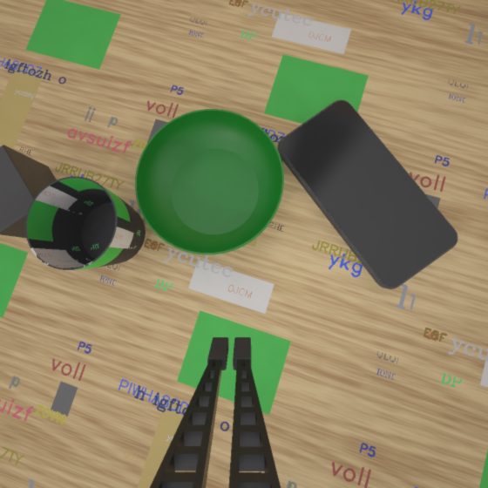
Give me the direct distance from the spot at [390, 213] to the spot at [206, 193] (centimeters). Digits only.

14.9

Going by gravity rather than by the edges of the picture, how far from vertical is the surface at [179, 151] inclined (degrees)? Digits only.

53

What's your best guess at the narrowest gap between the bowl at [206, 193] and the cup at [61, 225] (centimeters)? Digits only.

0.8

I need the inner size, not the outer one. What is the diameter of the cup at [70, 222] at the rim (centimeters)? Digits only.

6.0

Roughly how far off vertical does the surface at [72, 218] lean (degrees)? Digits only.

7

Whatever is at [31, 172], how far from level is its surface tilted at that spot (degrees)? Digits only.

90

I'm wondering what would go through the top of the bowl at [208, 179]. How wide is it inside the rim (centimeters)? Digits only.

10.8

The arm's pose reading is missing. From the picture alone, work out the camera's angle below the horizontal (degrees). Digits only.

84

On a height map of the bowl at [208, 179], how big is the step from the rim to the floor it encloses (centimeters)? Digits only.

2.6

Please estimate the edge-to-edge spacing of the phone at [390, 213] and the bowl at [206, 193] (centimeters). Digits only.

1.4

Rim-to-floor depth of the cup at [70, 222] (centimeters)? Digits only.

4.5

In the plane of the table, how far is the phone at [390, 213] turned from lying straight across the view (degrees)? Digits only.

55

